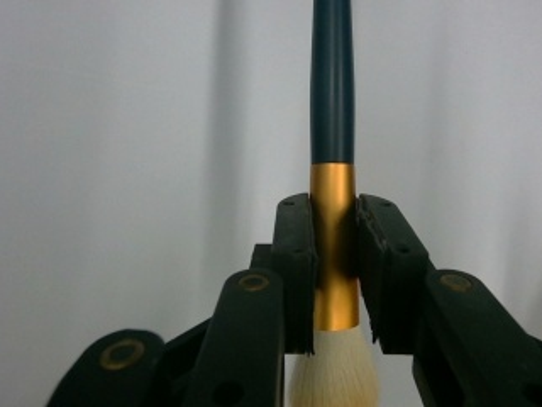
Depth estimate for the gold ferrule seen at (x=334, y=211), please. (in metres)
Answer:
Close to 0.082 metres.
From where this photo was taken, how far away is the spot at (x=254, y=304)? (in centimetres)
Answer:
It's 6.1 centimetres away.
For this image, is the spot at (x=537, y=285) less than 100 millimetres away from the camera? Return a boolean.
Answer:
false
